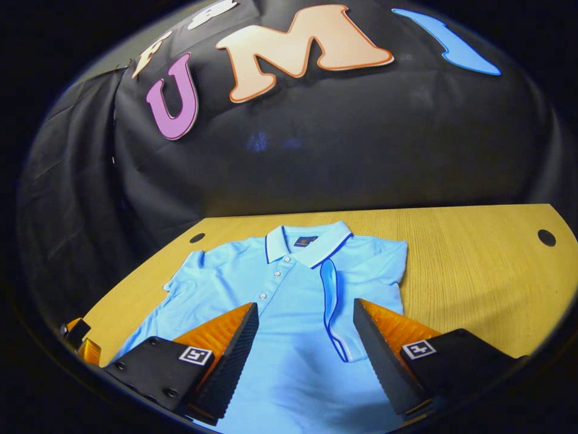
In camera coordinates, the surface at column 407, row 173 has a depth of 12.6 inches.
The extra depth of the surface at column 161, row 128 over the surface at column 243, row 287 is 6.9 inches.
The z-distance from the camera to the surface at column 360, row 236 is 12.9 inches.
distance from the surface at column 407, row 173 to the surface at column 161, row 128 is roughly 27.6 inches
